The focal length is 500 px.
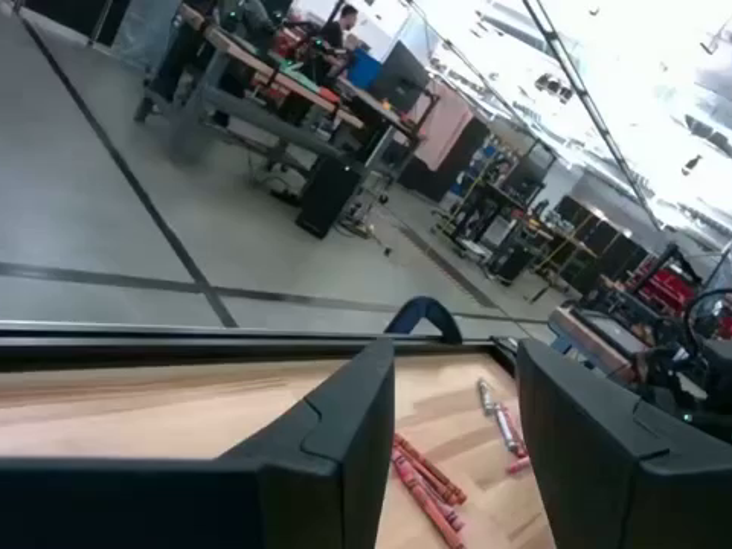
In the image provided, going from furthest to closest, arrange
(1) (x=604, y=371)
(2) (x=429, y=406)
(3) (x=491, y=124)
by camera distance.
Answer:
1. (3) (x=491, y=124)
2. (1) (x=604, y=371)
3. (2) (x=429, y=406)

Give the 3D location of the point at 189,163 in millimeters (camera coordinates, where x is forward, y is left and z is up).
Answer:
(3599, 1221, 774)

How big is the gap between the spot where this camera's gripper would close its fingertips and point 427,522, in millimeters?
318

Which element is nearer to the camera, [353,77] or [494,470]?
[494,470]

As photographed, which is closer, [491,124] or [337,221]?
[337,221]

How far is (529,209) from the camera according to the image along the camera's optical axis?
5399 mm

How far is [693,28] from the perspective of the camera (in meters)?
3.546

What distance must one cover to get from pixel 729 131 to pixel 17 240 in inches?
202.16

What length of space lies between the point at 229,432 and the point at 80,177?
2.608 m

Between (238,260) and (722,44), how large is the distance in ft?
12.668

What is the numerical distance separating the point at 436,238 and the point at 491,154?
3.747 feet

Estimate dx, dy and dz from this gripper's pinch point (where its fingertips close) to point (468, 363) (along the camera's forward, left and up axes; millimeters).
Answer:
(613, -132, -112)

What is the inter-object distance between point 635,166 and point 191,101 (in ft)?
13.644

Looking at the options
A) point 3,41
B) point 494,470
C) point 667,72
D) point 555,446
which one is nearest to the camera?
point 555,446

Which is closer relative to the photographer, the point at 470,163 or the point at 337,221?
the point at 337,221

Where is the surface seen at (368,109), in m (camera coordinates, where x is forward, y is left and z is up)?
(4.256, -0.030, 1.416)

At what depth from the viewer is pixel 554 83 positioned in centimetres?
495.4

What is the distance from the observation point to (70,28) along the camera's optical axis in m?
4.571

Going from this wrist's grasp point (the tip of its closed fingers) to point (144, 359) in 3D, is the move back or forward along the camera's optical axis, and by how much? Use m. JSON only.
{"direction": "forward", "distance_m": 0.248}

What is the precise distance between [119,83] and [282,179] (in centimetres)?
152.5

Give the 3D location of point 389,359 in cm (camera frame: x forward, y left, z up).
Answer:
(9.1, -0.5, -1.6)

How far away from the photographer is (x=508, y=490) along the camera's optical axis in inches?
18.98

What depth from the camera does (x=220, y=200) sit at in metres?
3.360

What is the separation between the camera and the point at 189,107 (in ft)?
11.135

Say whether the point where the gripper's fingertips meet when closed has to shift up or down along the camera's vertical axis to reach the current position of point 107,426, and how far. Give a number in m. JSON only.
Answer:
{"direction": "down", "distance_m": 0.067}

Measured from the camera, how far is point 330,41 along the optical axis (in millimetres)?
3974

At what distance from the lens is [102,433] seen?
0.292 m
